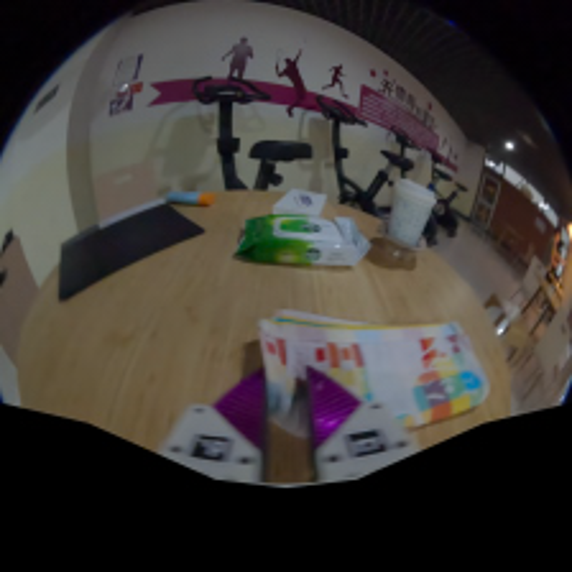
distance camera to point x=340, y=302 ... 30 cm
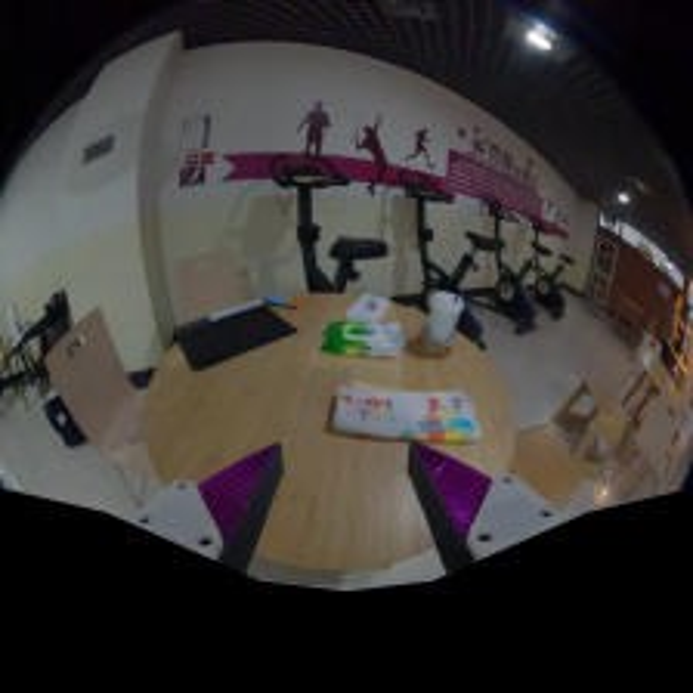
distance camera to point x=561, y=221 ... 407 cm
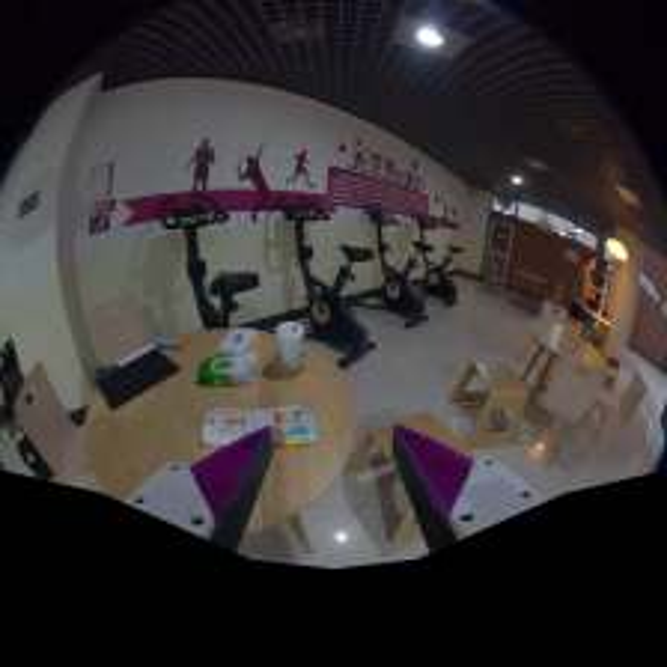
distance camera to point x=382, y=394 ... 207 cm
